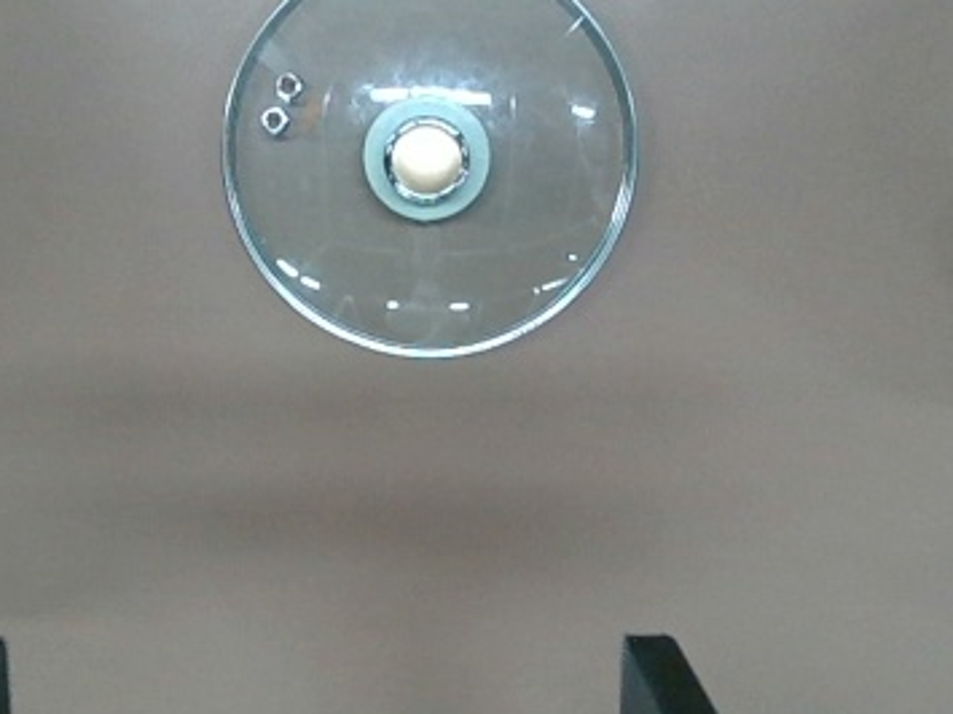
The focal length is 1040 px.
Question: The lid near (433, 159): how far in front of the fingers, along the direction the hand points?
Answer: 42.3 centimetres

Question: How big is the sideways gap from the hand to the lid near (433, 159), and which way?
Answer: 3.7 centimetres to the right

